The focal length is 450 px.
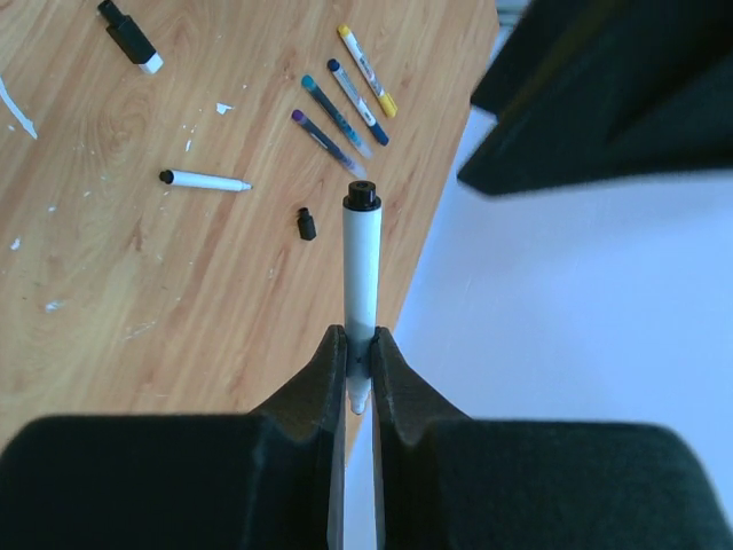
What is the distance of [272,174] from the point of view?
39.9 cm

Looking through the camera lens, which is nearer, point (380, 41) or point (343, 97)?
point (343, 97)

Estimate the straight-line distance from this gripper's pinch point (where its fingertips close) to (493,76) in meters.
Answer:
0.109

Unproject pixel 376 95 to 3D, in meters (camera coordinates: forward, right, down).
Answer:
(0.509, 0.015, -0.202)

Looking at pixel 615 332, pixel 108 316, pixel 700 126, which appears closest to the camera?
pixel 700 126

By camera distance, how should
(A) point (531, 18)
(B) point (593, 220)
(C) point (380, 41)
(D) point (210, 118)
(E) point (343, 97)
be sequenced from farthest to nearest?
(B) point (593, 220) > (C) point (380, 41) > (E) point (343, 97) > (D) point (210, 118) > (A) point (531, 18)

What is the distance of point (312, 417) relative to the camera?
0.240 feet

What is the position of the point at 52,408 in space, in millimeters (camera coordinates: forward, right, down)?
(279, -197, 86)

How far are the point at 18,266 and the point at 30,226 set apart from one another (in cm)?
2.3

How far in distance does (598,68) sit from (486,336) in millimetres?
649

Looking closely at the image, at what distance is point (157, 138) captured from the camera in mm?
295

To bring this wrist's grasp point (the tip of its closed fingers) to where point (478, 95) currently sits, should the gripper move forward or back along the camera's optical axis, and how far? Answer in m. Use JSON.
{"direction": "forward", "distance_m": 0.023}

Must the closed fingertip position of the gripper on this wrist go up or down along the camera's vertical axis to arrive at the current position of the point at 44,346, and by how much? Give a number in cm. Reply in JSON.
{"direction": "down", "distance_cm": 2.5}

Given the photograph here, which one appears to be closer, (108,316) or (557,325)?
(108,316)

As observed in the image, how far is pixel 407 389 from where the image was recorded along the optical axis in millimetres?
89

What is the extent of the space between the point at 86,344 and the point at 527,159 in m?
0.294

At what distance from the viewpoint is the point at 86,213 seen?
268mm

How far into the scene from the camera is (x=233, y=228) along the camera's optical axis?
37.5 cm

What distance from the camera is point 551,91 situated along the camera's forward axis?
98 mm

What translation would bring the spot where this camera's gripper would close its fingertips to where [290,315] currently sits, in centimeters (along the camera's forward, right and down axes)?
(33.0, -7.2, 2.7)

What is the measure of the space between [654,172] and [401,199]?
0.542 metres

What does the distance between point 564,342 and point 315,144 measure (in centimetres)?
47.3

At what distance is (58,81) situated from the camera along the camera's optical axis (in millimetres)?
238

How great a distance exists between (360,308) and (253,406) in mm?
376

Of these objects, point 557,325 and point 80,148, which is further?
point 557,325

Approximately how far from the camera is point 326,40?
416mm

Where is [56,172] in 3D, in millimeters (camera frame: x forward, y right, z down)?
(248, -173, -56)
